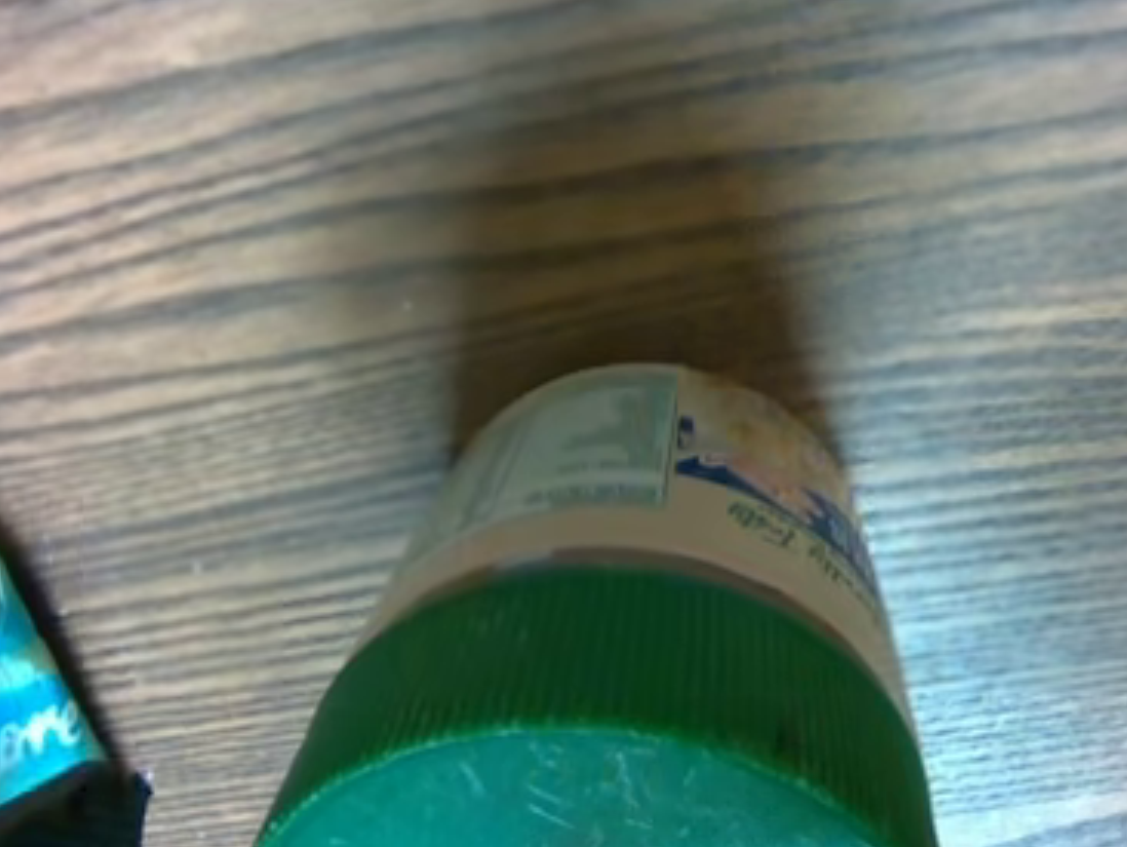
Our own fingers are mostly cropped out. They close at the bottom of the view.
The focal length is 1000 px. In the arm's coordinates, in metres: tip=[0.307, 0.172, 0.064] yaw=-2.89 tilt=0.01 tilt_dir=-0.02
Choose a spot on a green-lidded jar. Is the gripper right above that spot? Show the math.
Green-lidded jar: at (598, 823)
Going straight down, the gripper lands at: (666, 820)
Error right in the picture ≈ -0.006 m
Error up in the picture ≈ 0.011 m
Picture right, in the arm's axes = (cos(yaw), sin(yaw)) = (cos(-2.89), sin(-2.89)) = (-0.969, -0.249)
Picture up, in the arm's axes = (-sin(yaw), cos(yaw)) = (0.249, -0.969)
Move = error right × picture right + error up × picture up = -0.006 × (-0.969, -0.249) + 0.011 × (0.249, -0.969) = (0.009, -0.009) m
Goal = tip + move = (0.307, 0.172) + (0.009, -0.009) = (0.316, 0.163) m
Length of the move = √(0.009² + (-0.009)²) = 0.013 m
Lined up (within 0.02 m)? 0.013 < 0.02, so yes
